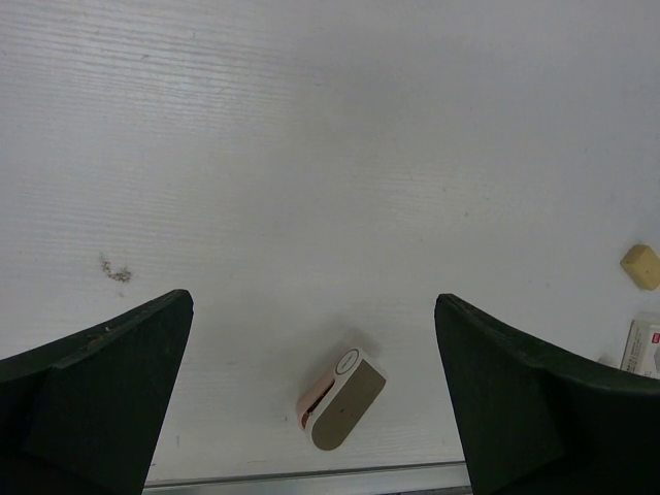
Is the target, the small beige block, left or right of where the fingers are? Right, that's it.
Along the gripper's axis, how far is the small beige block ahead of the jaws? 0.115 meters along the approach axis.
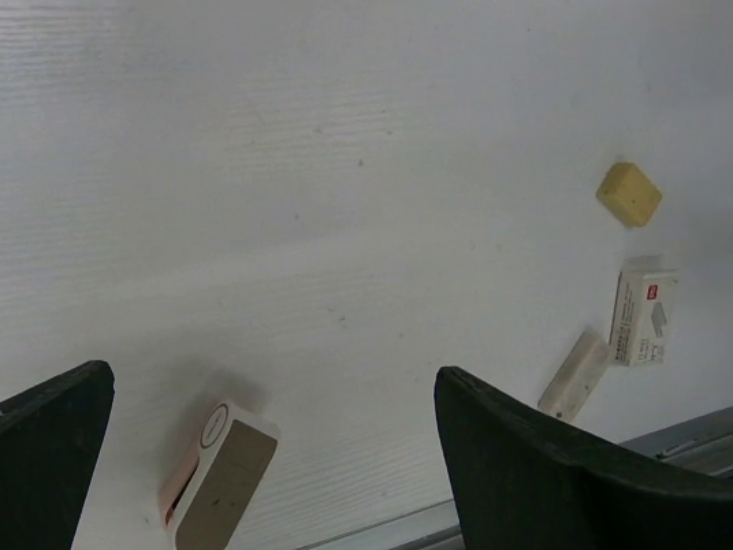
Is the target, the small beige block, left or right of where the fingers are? Right, that's it.
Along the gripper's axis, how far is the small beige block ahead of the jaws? 0.154 meters along the approach axis.
